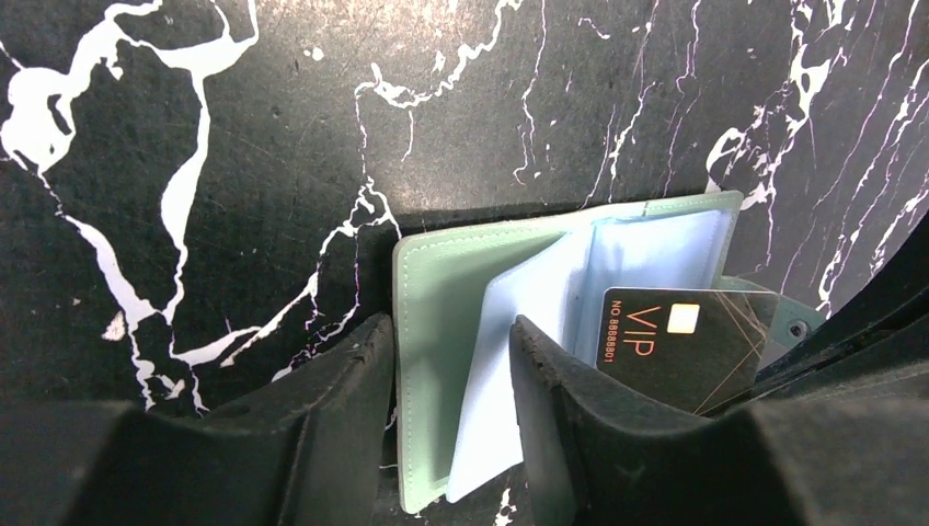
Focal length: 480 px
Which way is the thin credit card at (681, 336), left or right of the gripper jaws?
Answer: right
